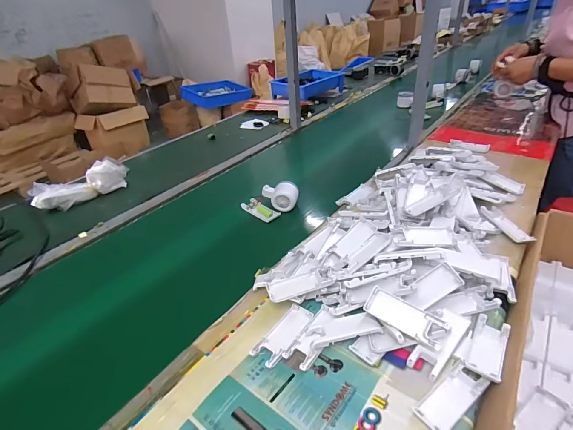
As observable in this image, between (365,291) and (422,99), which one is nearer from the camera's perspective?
(365,291)

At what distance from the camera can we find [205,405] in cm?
41.8

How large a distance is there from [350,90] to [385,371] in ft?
4.845

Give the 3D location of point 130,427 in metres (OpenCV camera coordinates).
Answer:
(-0.185, 0.251, 0.400)

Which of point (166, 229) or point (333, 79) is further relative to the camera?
point (333, 79)

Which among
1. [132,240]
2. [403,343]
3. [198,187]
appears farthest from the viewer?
[198,187]

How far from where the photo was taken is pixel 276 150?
1.223 meters

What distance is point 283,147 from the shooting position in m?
1.256

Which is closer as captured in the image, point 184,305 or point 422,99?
point 184,305

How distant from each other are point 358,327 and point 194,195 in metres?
0.616

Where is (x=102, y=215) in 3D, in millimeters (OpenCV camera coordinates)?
(-467, 2, 861)

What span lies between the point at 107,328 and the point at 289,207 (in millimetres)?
433

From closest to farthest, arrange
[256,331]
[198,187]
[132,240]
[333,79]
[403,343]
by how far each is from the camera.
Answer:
1. [403,343]
2. [256,331]
3. [132,240]
4. [198,187]
5. [333,79]

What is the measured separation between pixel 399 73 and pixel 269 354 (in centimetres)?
179.3

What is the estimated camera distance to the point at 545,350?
0.518m

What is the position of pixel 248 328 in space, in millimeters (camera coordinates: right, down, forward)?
(-57, 171, 509)

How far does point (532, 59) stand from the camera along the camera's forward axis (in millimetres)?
984

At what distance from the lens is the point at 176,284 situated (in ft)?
2.124

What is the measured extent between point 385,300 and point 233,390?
0.236 meters

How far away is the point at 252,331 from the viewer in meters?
0.504

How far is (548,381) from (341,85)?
1.427 meters

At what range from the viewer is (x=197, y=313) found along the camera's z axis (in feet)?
2.193

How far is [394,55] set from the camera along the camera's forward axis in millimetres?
2251
